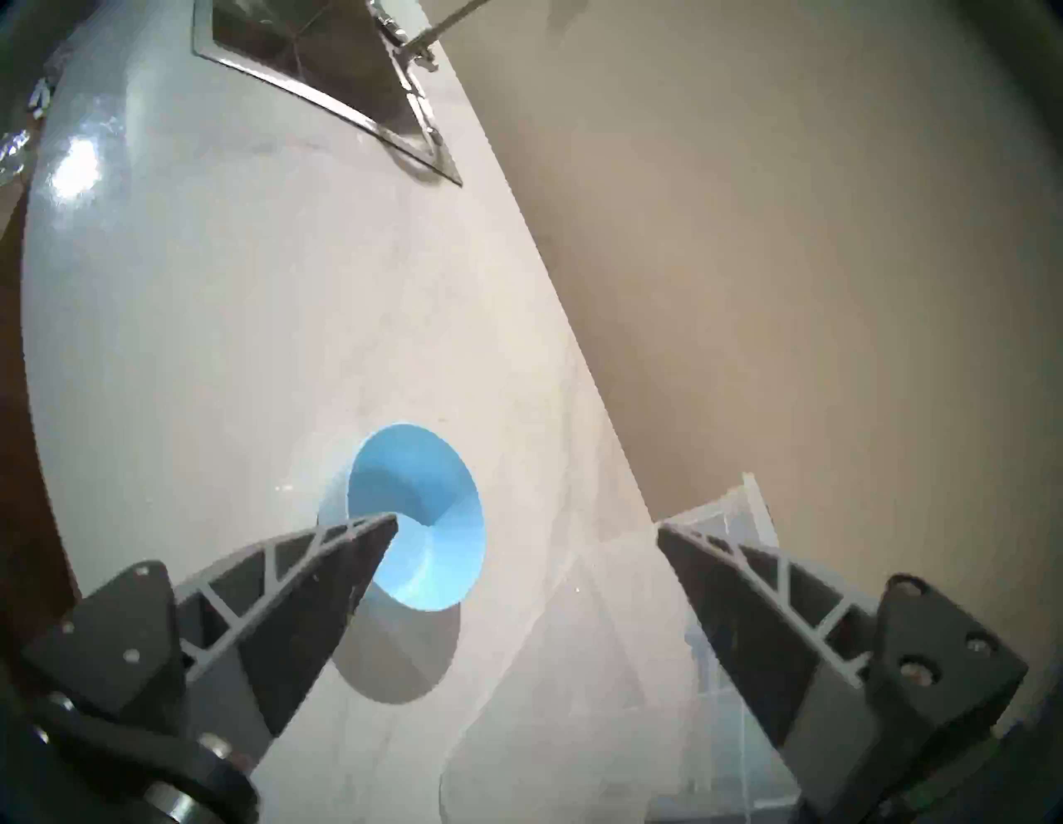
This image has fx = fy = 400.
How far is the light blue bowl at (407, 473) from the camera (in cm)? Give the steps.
Actual size ≈ 11.7 cm
Edges: (357, 454), (474, 581)
Apparent size = √((474 − 357)² + (581 − 454)²) = 173 px
Distance = focal length × actual size / apparent size = 400 × 11.7 / 173 = 27.1 cm
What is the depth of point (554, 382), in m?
0.680
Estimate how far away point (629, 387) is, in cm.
108.3
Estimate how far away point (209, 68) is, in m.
0.251
